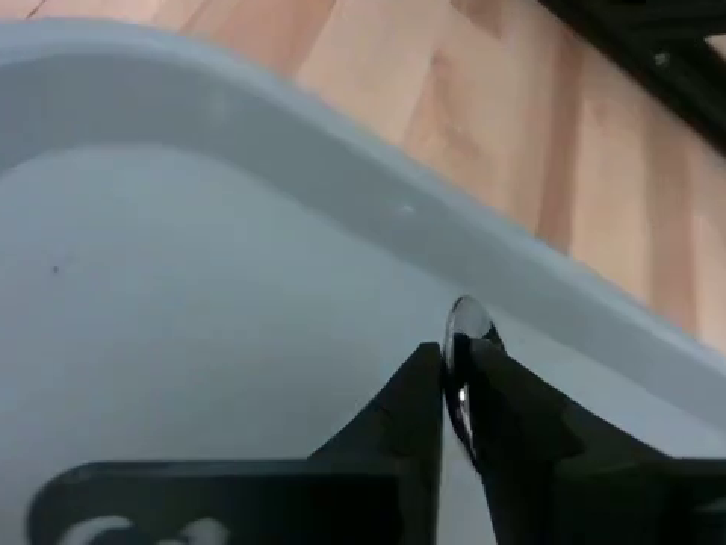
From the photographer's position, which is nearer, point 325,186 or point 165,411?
point 165,411

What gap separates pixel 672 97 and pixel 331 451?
1.096 ft

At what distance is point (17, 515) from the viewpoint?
0.101 metres

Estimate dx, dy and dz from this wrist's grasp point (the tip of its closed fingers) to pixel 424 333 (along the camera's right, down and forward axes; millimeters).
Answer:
(-1, -1, 47)

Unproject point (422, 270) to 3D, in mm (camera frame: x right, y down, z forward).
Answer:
(20, -1, 162)

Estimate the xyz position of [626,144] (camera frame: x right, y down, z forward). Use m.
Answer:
(0.147, -0.071, 0.259)

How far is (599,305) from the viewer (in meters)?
0.168

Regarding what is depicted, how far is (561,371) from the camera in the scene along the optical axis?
0.175 meters

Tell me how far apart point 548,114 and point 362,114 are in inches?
4.26

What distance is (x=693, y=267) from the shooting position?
24.7 cm

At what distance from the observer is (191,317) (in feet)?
0.418

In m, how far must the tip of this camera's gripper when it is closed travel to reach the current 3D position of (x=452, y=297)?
0.059

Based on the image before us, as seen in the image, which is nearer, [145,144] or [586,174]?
[145,144]

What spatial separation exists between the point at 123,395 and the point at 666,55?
327 millimetres

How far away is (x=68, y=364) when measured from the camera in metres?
0.113

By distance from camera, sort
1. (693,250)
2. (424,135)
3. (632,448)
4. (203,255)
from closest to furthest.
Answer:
(632,448)
(203,255)
(424,135)
(693,250)

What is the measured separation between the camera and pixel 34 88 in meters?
0.115

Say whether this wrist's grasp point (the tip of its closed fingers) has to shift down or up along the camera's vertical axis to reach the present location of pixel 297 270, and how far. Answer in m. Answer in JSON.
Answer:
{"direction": "up", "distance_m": 0.021}

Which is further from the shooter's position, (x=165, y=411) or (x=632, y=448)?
(x=165, y=411)

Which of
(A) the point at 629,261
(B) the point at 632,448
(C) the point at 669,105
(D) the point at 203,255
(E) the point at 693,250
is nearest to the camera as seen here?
(B) the point at 632,448

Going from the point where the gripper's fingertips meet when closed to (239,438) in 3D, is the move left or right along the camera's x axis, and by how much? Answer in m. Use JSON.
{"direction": "left", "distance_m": 0.050}

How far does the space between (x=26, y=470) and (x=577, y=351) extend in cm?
16.8

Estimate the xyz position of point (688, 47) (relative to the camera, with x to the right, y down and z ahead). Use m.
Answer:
(0.206, -0.143, 0.291)

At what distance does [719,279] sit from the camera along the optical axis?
0.838ft

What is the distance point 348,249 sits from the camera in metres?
0.154

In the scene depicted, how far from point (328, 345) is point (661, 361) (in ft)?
0.441

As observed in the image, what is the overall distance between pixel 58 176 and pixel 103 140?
0.014 meters
